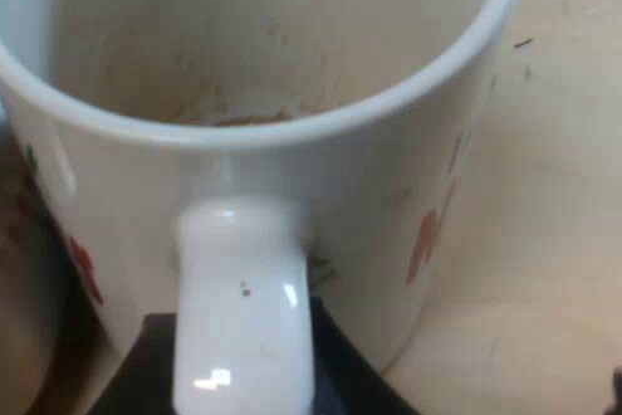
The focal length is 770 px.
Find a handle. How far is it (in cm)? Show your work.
Position in the image: (239, 302)
Opposite edges: (175, 337), (312, 337)
Apparent size = 312 − 175 = 137 px
Physical size ≈ 1.6 cm
Distance from the camera = focal length × physical size / apparent size = 770 × 1.6 / 137 = 9.0 cm
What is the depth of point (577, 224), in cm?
19.1
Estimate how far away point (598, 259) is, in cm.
18.5
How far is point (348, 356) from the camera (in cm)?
9.0
